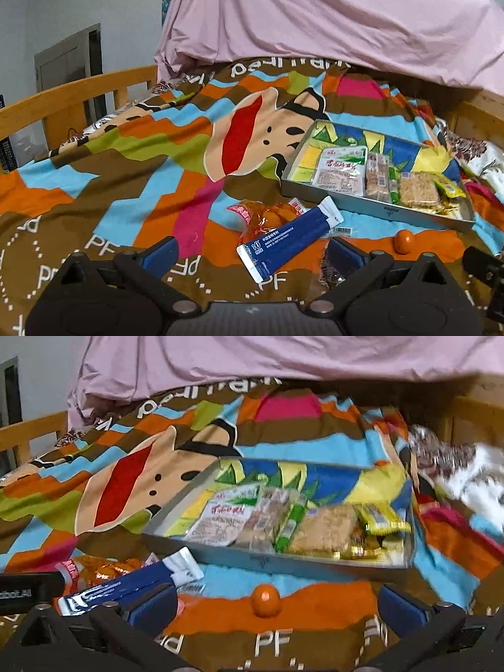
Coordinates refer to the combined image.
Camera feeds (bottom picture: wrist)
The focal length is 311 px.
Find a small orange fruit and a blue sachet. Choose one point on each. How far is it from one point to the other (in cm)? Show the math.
Small orange fruit: pixel (266, 600), depth ≈ 29.4 cm
Blue sachet: pixel (125, 588), depth ≈ 30.2 cm
Gap in the image plane ≈ 15.6 cm
Depth gap = 30.2 - 29.4 = 0.8 cm
Distance = sqrt(gap in the image plane^2 + depth gap^2) = sqrt(15.6^2 + 0.8^2) = 15.6 cm
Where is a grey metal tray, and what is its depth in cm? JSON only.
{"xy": [274, 564], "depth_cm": 34.7}
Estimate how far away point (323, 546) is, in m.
0.357
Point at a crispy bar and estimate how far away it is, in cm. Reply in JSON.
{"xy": [326, 532], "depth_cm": 37.8}
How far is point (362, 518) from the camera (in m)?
0.395
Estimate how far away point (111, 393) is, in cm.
80.3
